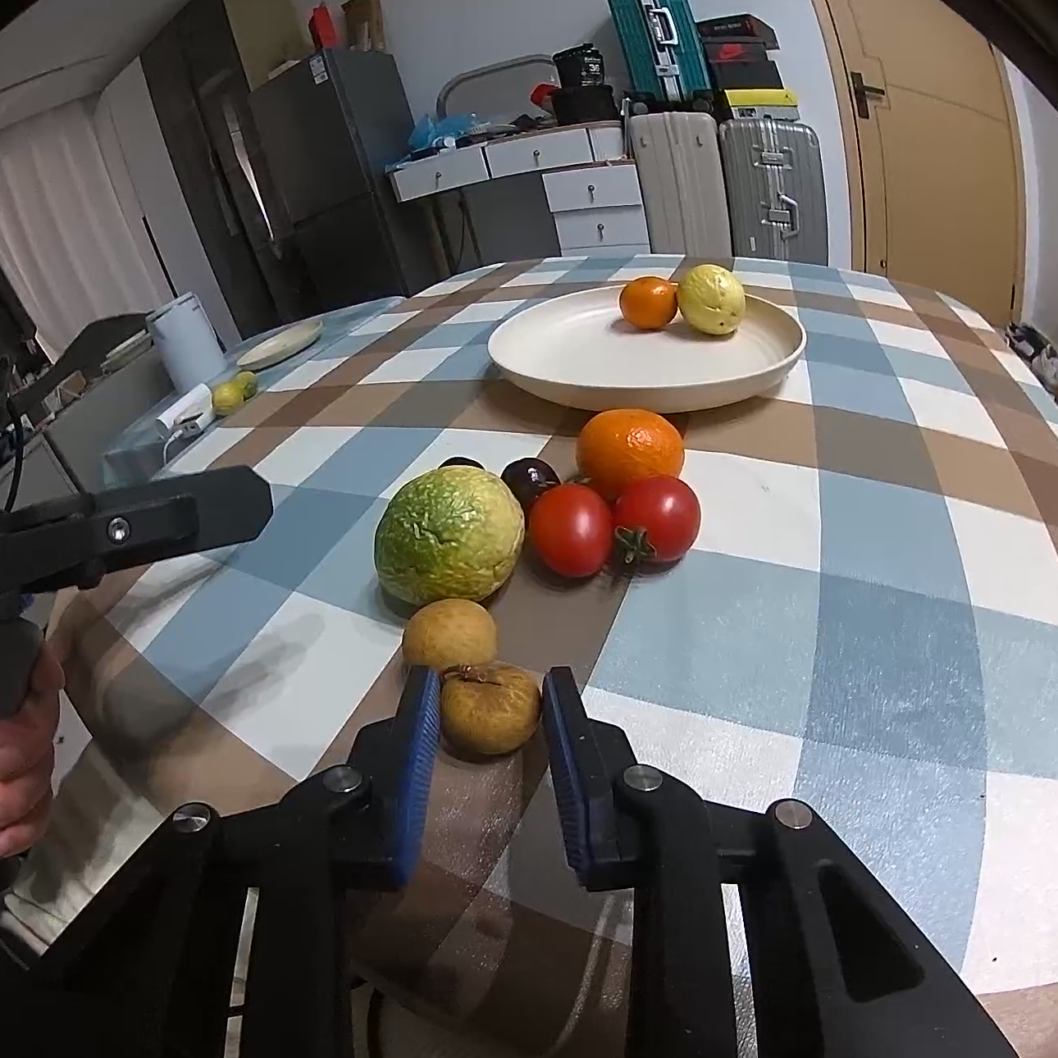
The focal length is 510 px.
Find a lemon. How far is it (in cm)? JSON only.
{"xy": [713, 299], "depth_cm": 26.9}
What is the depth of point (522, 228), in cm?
198.9
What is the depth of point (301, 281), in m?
2.21
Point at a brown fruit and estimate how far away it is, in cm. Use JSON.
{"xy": [490, 706], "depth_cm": 12.2}
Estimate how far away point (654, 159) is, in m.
1.23
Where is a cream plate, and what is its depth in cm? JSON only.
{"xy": [572, 351], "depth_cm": 32.0}
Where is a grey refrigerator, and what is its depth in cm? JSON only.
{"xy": [339, 155], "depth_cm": 154.4}
